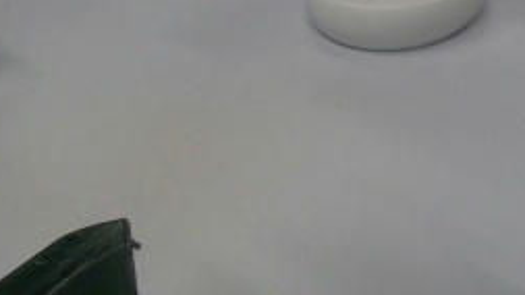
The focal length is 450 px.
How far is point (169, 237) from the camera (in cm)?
20.1
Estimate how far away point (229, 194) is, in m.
0.21
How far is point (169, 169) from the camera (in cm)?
23.1
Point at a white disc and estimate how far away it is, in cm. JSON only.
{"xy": [380, 5], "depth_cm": 25.6}
